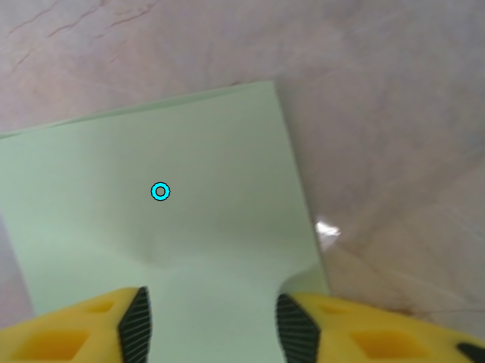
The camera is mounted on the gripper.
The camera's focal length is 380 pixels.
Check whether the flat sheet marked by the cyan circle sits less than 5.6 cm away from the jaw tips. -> yep
